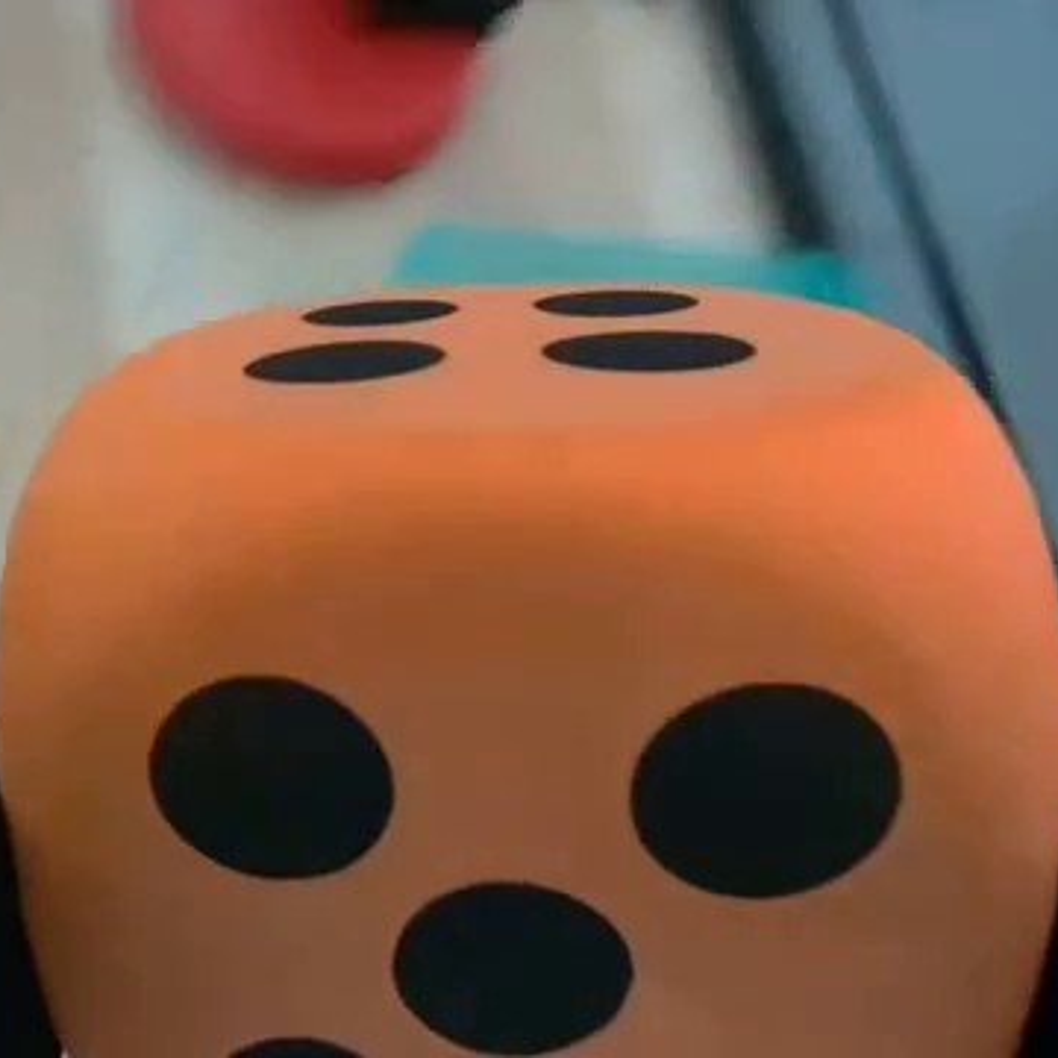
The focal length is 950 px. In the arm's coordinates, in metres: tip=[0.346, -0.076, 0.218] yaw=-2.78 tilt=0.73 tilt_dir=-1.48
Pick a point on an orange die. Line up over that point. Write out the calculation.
Orange die: at (530, 709)
Going straight down, the gripper lands at: (484, 693)
Gap right in the image ~ -0.013 m (as if seen from straight overhead; perspective puts the point's pixel right of the landing spot)
Gap up in the image ~ -0.008 m
Image right, in the arm's axes = (cos(yaw), sin(yaw)) = (cos(-2.78), sin(-2.78)) = (-0.935, -0.354)
Image up, in the arm's axes = (-sin(yaw), cos(yaw)) = (0.354, -0.935)
Move = gap right * image right + gap up * image up = -0.013 * (-0.935, -0.354) + (-0.008) * (0.354, -0.935) = (0.009, 0.012) m
Target = tip + move = (0.346, -0.076) + (0.009, 0.012) = (0.355, -0.064) m
Length of the move = sqrt(0.009**2 + 0.012**2) = 0.015 m
Lined up before the move (within 0.02 m)? 0.015 < 0.02, so yes
